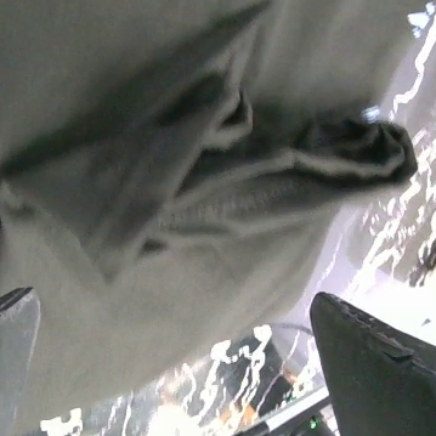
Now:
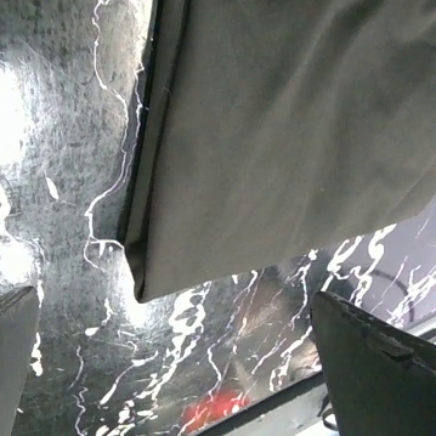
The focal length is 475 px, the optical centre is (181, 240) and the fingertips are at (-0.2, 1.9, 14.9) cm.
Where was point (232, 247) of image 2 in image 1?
[83, 383]
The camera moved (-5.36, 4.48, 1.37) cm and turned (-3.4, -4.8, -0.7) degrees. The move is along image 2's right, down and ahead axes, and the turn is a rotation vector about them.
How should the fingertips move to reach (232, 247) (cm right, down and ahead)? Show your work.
In image 1: (83, 383)
Lens distortion: small
With the camera's turn undone = (83, 383) rotated by (3.4, 4.8, 0.7) degrees = (124, 350)
Parallax in x = 124 - 232 = -108 px
Pixels from centre = 124 - 181 = -57 px
Depth = (focal length * move right - pixels from centre * move ahead) / parallax = (475 * (-5.36) - (-57) * 1.37) / (-108) = (-2546 - (-78.09)) / (-108) = -2467.91 / (-108) = 22.9 cm
Right of the camera = (x - centre x) * depth / focal length = (232 - 181) * 22.9 / 475 = 2.5 cm
Down from the camera = (y - centre y) * depth / focal length = (247 - 240) * 22.9 / 475 = 0.3 cm
From the fingertips = (right, down, depth) - fingertips = (2.5, 0.3, 22.9) - (-0.2, 1.9, 14.9) = (2.7, -1.6, 8.0) cm
If I closed now, would that point be between the fingertips? no
